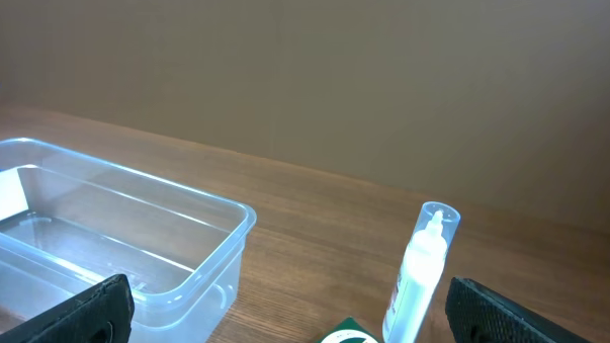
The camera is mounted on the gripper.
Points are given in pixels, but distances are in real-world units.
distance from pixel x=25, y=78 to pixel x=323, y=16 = 69.7 centimeters
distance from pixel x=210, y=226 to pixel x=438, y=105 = 41.7 centimeters
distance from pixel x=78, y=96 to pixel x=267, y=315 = 68.7 centimeters
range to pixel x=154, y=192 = 34.3 centimeters
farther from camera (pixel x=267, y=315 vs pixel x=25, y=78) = pixel x=25, y=78
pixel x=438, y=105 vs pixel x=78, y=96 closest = pixel x=438, y=105
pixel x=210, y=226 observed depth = 32.4 centimeters
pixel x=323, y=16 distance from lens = 53.2 centimeters
